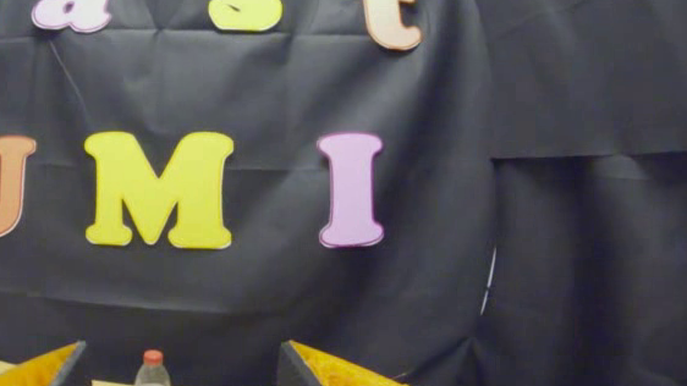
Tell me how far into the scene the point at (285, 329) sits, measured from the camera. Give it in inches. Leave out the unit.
36.9
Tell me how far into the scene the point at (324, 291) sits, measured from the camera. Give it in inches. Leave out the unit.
37.8
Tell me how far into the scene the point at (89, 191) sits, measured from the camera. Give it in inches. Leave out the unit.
30.8
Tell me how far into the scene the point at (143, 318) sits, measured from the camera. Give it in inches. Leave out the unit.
32.3
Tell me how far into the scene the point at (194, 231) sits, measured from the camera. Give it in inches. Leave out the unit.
34.1
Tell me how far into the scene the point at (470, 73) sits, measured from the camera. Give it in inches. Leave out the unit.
40.5
